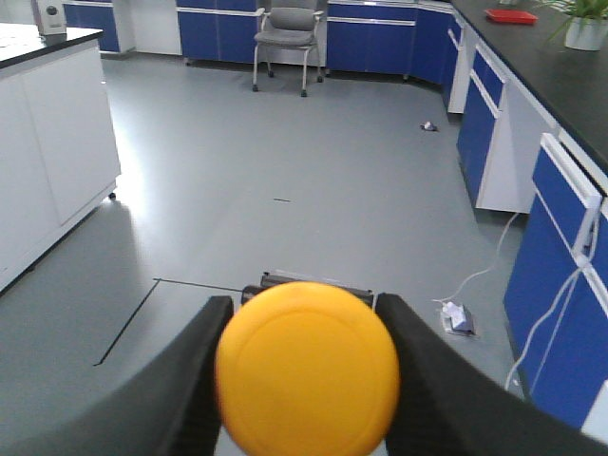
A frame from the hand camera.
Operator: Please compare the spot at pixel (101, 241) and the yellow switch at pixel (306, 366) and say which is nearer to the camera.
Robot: The yellow switch at pixel (306, 366) sits closer.
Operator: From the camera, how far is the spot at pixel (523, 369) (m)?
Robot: I'd say 1.35 m.
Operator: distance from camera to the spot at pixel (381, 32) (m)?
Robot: It's roughly 4.33 m from the lens.
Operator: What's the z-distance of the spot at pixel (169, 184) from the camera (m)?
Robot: Approximately 2.52 m.
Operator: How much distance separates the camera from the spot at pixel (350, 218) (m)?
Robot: 2.25 m from the camera.
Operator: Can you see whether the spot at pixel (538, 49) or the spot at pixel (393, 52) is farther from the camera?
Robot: That would be the spot at pixel (393, 52).
